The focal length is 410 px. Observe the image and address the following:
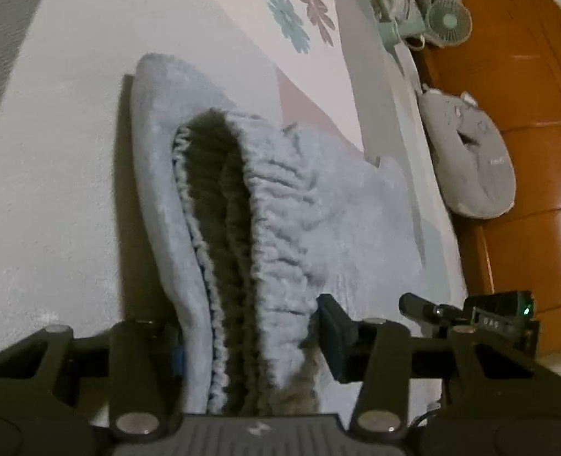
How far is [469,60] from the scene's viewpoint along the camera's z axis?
1.141 meters

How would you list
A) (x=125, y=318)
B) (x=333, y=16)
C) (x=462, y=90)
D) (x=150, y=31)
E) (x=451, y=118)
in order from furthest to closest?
(x=462, y=90), (x=451, y=118), (x=333, y=16), (x=150, y=31), (x=125, y=318)

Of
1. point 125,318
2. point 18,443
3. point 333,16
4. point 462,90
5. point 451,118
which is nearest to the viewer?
point 18,443

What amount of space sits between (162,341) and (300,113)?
0.225 metres

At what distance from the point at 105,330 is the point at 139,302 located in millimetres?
15

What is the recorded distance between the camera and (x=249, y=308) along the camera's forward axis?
0.409 ft

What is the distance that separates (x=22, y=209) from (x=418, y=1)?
1.305 meters

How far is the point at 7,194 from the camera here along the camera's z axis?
9.1 cm

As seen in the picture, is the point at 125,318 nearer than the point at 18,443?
No

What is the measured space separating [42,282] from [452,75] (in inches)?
51.84

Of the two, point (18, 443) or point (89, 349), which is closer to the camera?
point (18, 443)

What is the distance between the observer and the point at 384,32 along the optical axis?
2.512ft

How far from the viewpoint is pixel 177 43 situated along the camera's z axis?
17.3 centimetres

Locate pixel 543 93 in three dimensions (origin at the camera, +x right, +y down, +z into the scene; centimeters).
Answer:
(82.8, -40.3, 104.0)

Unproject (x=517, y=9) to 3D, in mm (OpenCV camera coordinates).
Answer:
(873, -770, 1148)

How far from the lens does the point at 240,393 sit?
0.118m

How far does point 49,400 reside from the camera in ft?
0.197

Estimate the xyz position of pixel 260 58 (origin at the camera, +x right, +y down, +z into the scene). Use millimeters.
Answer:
(-13, -111, 253)

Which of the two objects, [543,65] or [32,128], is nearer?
[32,128]

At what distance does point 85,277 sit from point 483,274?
1050 mm

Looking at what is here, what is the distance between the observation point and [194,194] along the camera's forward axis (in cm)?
12.8

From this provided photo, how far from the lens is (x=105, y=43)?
132mm

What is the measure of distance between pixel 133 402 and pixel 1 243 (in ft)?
0.185
